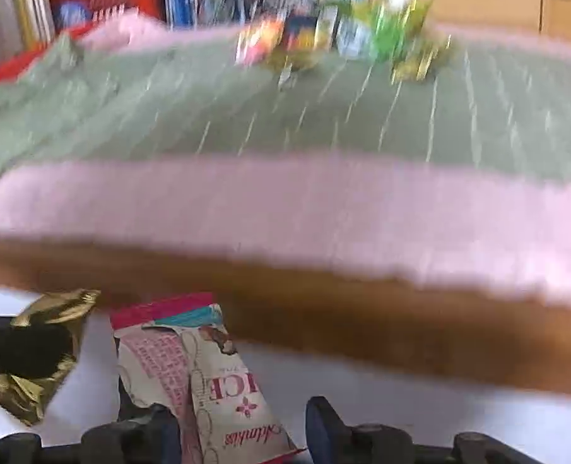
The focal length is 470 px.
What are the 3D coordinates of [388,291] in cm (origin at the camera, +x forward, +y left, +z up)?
(18.4, -4.1, -2.3)

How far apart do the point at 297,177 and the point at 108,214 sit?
0.11 m

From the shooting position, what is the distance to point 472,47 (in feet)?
1.59

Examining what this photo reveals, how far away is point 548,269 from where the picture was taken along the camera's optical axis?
183mm

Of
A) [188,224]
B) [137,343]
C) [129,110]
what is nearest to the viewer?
[137,343]

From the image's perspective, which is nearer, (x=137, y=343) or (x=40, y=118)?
(x=137, y=343)

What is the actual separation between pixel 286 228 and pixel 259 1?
60.9cm

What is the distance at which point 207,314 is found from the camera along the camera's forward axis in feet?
0.47

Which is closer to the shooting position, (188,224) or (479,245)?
(479,245)

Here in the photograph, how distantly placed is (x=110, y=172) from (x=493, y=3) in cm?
59.6

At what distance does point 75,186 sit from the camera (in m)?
0.28

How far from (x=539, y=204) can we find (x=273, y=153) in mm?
155

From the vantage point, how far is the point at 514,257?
7.50 inches

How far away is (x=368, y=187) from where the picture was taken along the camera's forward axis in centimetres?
24.1

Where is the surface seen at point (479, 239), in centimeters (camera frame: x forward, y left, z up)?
(20.2, -8.9, -0.2)

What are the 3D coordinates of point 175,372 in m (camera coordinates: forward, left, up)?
(0.128, 0.031, -0.040)

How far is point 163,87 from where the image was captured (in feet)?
1.40

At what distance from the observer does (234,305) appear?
206mm

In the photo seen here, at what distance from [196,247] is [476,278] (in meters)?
0.12

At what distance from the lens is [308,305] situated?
19.2 cm

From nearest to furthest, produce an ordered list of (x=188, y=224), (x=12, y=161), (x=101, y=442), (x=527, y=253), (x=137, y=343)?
(x=101, y=442) → (x=137, y=343) → (x=527, y=253) → (x=188, y=224) → (x=12, y=161)

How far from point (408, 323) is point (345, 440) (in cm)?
9.9
